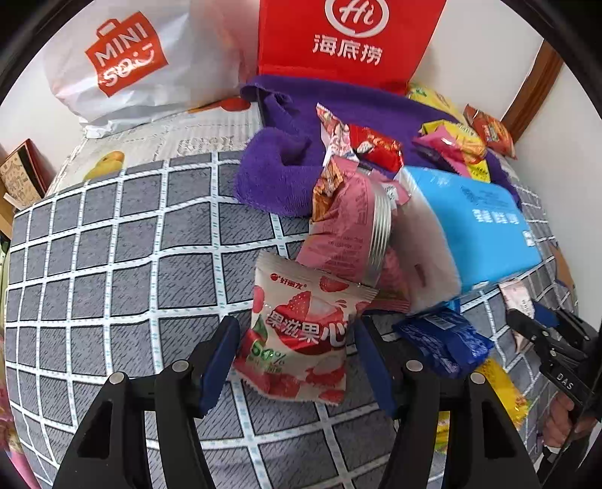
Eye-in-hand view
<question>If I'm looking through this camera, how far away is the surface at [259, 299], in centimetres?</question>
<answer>11.1</answer>
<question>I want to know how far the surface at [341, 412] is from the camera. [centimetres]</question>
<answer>10.9</answer>
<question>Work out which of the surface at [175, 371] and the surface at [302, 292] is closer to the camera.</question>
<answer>surface at [175, 371]</answer>
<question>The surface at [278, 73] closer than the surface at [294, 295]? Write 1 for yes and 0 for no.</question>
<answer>0</answer>
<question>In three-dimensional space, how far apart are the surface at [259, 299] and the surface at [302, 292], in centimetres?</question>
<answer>2.2</answer>
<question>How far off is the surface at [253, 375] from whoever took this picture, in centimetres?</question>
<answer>10.6</answer>
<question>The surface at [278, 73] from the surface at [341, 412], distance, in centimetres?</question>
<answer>35.7</answer>
